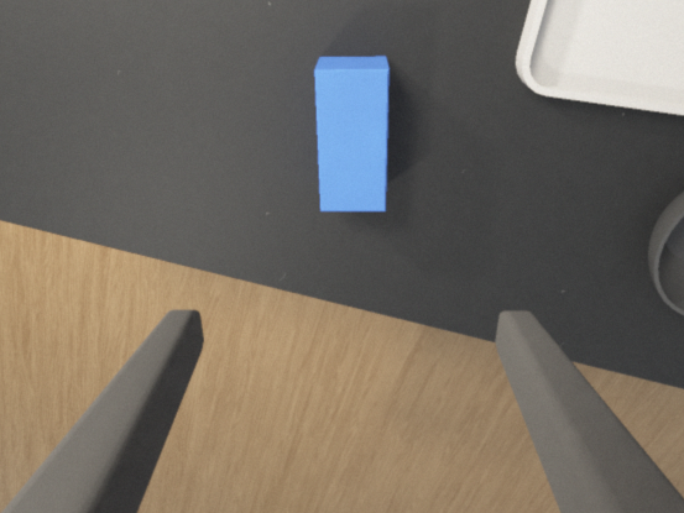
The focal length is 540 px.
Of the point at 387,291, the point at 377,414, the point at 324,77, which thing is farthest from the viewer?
the point at 377,414

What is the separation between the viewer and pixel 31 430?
1429mm

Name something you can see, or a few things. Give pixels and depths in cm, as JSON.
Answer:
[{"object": "block", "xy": [353, 132], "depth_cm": 33.6}]

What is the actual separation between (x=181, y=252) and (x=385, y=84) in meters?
0.218

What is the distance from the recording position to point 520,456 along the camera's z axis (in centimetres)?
142.8

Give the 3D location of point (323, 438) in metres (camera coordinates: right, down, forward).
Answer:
(-0.048, 0.480, 1.413)

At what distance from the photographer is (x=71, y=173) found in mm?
405

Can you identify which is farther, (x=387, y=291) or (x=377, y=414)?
(x=377, y=414)

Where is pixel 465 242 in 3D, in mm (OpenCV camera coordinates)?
(98, -11, 424)

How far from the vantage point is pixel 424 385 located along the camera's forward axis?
1.312 m

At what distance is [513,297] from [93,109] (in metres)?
0.355

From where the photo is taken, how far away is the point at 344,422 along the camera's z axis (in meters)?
1.382

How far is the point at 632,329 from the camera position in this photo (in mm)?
461

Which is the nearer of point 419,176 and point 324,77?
point 324,77

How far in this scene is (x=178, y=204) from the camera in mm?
415

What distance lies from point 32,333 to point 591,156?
128.8 cm

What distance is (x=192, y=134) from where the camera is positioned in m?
0.387

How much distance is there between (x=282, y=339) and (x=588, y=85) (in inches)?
39.15
